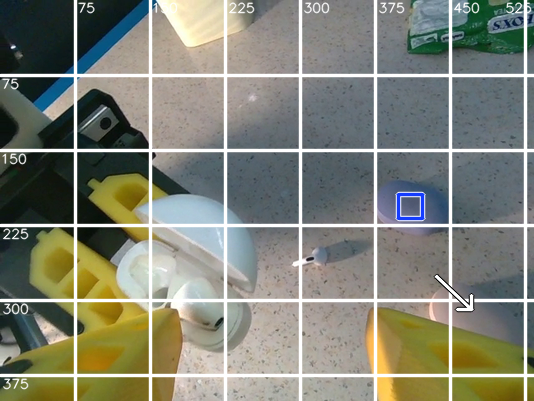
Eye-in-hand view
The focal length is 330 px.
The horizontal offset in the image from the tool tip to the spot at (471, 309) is 142 millimetres to the right.
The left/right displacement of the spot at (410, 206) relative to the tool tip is 117 millimetres to the right.
